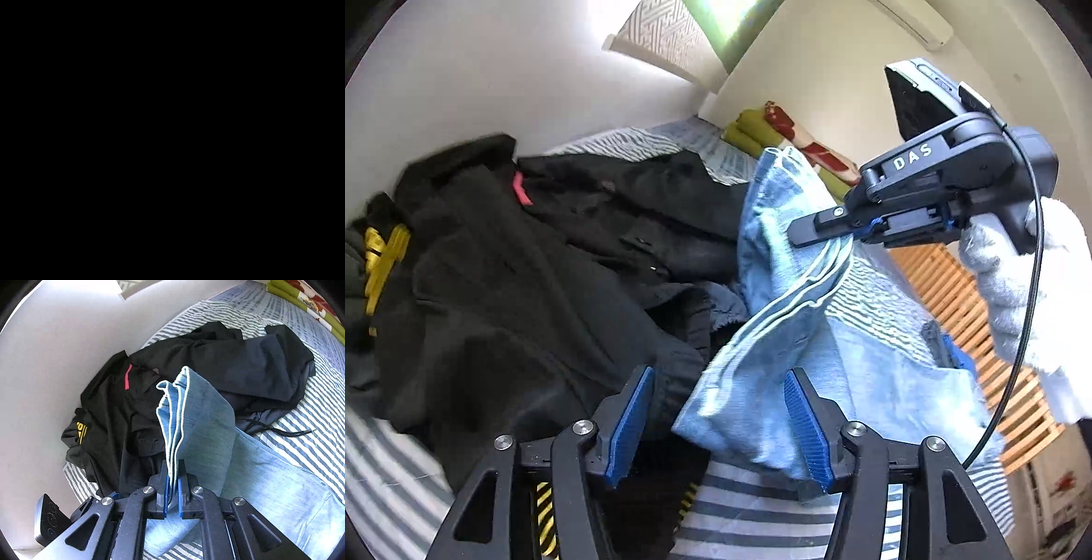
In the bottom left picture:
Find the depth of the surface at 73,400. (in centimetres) Its depth is about 30.6 centimetres.
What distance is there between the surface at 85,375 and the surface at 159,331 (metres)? I'd say 0.284 metres.
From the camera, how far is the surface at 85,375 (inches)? Somewhere near 11.9 inches.
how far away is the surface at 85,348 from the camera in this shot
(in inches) Close to 10.1 inches.
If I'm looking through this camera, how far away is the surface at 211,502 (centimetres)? 6.3 centimetres.
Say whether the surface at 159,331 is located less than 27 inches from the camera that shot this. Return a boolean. true
